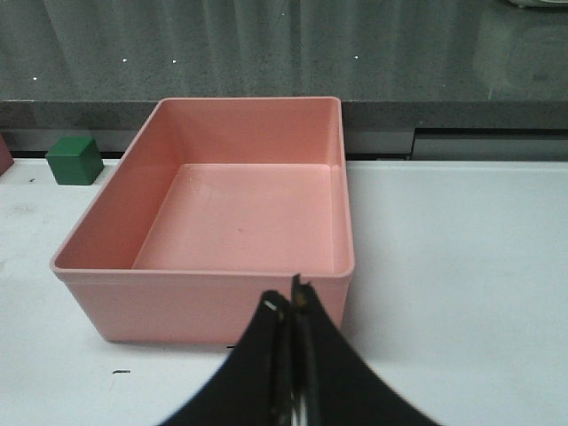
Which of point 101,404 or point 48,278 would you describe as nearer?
point 101,404

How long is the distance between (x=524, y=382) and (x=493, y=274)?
119mm

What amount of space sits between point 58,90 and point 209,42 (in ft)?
0.89

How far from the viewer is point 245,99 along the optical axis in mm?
567

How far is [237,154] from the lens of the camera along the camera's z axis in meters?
0.62

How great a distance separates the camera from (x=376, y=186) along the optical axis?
579 mm

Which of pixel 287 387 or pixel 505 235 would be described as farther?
pixel 505 235

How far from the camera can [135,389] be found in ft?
1.22

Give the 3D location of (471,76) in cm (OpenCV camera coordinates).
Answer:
(26.8, -17.7, 61.9)

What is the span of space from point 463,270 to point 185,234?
0.31 m

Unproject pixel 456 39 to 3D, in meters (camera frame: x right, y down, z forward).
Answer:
(0.294, -0.273, 0.738)

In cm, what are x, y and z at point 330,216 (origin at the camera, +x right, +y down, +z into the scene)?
(6.0, 1.6, 53.2)

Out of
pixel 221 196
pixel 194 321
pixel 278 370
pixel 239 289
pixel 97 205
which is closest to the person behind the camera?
pixel 278 370

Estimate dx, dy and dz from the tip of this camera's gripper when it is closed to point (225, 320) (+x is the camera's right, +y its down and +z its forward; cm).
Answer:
(-5.0, 6.8, 25.4)

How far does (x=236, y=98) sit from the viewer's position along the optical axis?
1.975ft

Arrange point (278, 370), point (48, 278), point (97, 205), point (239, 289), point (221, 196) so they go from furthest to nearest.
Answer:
point (221, 196) → point (48, 278) → point (97, 205) → point (239, 289) → point (278, 370)

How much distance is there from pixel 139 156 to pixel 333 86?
28.3 centimetres

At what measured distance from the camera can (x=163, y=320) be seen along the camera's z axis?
1.233 ft

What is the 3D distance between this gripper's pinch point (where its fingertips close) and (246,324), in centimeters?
26.7

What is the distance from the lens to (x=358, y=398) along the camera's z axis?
0.07m

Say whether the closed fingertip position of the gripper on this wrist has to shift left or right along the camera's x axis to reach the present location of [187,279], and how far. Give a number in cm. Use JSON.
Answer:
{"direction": "left", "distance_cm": 7.5}

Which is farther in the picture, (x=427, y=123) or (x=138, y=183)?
(x=427, y=123)

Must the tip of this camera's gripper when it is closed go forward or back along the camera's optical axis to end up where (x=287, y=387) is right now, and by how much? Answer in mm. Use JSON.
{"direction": "back", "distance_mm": 29}

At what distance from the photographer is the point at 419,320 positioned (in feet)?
1.35

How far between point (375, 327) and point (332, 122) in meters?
0.27

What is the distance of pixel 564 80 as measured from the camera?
0.60m

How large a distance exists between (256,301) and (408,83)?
0.41 metres
